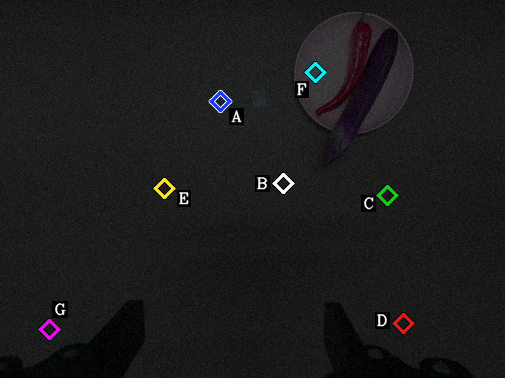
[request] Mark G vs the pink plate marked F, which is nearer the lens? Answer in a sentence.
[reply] Depth-wise, of mark G and the pink plate marked F, the nearer is the pink plate marked F.
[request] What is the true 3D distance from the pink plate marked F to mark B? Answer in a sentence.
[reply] Between the pink plate marked F and mark B, the distance is 0.203 m.
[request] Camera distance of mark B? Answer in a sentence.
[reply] The distance between the lens and mark B is 0.558 m.
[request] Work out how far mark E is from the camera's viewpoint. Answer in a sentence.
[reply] In this image, the depth of mark E is roughly 0.571 m.
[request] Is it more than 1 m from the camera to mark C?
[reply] no
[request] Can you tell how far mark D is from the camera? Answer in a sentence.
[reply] Mark D sits 0.577 m from the camera.
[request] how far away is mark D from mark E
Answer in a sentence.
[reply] The actual distance between mark E and mark D is close to 0.520 m.
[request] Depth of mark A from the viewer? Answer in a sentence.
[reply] In camera coordinates, mark A has a depth of 0.547 m.
